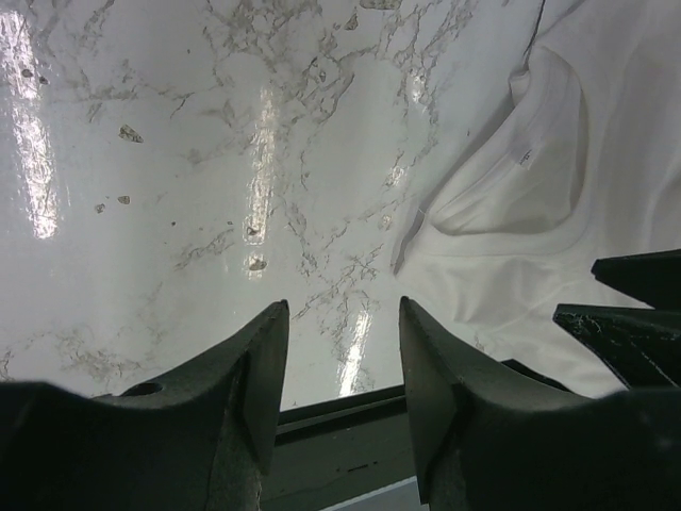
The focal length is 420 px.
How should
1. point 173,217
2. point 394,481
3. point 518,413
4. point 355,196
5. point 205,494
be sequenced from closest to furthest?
point 518,413 < point 205,494 < point 173,217 < point 355,196 < point 394,481

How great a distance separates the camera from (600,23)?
29.3cm

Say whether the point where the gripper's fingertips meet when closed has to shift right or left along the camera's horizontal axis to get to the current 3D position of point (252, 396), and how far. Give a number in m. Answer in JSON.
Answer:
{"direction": "left", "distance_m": 0.019}

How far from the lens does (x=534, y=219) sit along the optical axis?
1.087 ft

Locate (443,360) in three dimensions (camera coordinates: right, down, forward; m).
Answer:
(0.021, 0.022, 0.090)

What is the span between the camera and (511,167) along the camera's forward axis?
0.32 meters

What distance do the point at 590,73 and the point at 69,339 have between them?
1.299ft

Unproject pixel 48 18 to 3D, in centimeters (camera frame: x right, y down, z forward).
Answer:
(-12.2, -9.7, 16.8)

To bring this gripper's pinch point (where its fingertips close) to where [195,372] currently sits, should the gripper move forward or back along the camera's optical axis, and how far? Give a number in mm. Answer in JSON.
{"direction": "back", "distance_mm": 66}

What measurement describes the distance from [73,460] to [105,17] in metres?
0.20

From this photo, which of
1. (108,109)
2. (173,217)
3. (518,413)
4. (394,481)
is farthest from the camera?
(394,481)

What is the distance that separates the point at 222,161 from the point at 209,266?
0.215 ft

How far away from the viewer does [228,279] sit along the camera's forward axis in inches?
10.31

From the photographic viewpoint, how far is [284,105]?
226 millimetres

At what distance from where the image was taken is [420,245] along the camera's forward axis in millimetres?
320

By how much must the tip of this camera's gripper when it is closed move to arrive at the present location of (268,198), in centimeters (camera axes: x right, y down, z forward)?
(-4.5, -5.3, 9.9)

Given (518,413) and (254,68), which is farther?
(254,68)

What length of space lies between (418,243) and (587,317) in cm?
12.9

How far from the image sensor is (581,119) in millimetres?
327

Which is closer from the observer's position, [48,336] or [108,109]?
[108,109]

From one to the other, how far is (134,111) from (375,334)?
23.6 cm

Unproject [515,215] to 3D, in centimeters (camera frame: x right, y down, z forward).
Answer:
(13.6, -3.3, 33.4)

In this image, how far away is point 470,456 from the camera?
64 mm

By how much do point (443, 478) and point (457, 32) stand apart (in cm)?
24.9

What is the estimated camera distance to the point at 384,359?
367 mm

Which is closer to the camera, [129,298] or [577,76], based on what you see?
[129,298]

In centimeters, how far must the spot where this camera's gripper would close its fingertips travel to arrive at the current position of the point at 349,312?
17.4
